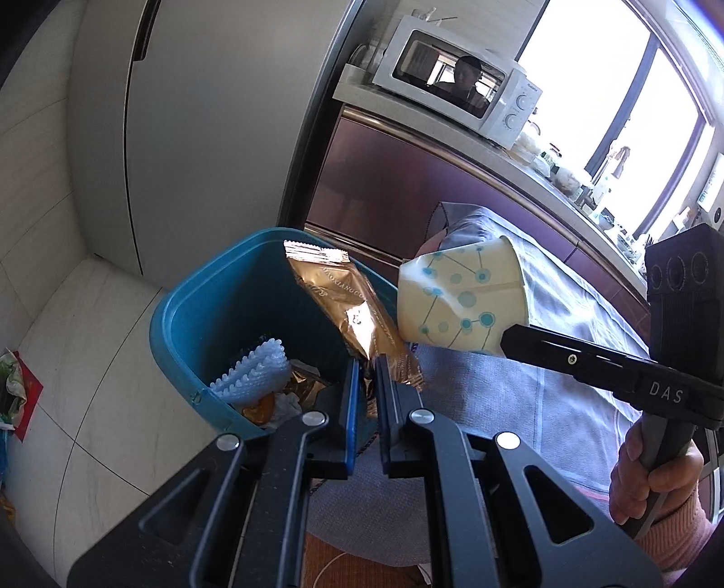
farther from viewpoint the white scalloped tray located at (258, 371) vs the microwave located at (457, 86): the microwave
depth reading for the crushed paper cup located at (461, 299): 5.9 in
the gold snack wrapper located at (348, 303) depth from viewpoint: 5.6 in
depth to pixel (145, 252): 28.4 in
farthest of the blue bin located at (190, 317) and the grey fridge located at (203, 136): the grey fridge
farther from camera (pixel (445, 111) vs pixel (484, 367)): pixel (445, 111)
